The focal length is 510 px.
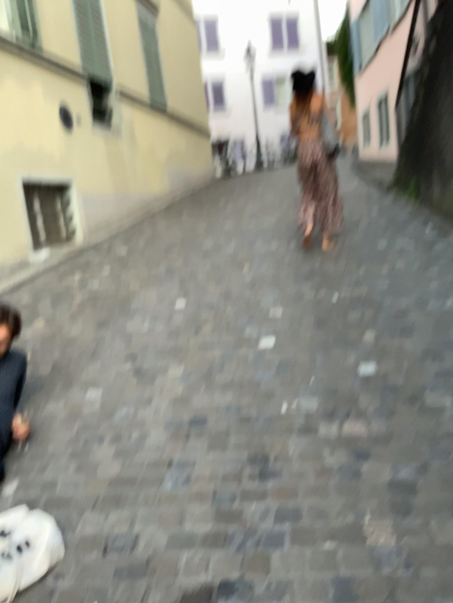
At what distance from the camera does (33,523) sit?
1.72 metres

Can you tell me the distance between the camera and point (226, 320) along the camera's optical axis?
3400mm

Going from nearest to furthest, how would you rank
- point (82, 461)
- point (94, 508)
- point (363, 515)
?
1. point (363, 515)
2. point (94, 508)
3. point (82, 461)

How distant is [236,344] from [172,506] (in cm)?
132

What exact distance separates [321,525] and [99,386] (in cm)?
150

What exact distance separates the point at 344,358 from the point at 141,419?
113cm

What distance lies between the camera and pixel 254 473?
1968 mm

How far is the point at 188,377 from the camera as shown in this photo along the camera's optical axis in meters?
2.74

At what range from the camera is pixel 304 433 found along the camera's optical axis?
2180mm

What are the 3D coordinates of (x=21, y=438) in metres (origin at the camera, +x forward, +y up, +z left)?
(2.16, -0.61, 0.87)

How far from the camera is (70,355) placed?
127 inches

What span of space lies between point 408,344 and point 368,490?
46.5 inches

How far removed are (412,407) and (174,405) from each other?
1119 mm

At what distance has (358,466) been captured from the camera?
6.51 feet

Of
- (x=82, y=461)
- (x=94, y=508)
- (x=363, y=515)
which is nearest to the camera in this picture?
(x=363, y=515)

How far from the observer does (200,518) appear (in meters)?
1.78

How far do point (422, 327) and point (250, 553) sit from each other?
189 cm

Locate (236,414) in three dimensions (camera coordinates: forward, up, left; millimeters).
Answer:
(2346, -552, -48)

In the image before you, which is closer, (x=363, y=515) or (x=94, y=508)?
(x=363, y=515)

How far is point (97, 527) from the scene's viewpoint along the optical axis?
176 centimetres

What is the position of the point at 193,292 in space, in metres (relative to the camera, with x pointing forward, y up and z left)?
(3.75, 0.02, 0.24)
